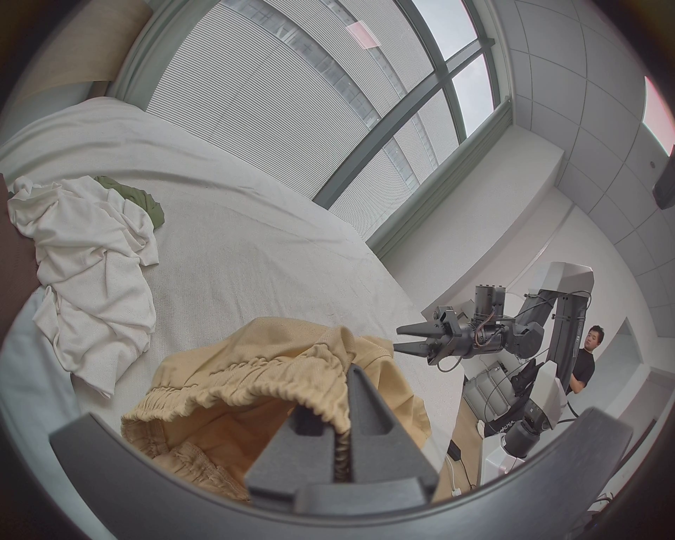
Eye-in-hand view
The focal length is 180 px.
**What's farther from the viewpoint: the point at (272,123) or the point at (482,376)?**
The farther one is the point at (482,376).

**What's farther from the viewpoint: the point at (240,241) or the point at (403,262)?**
The farther one is the point at (403,262).

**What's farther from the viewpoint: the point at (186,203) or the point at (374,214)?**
The farther one is the point at (374,214).

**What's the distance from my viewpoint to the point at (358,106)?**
101.9 centimetres from the camera.

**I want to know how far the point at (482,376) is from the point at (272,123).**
I'd say 317.5 centimetres.

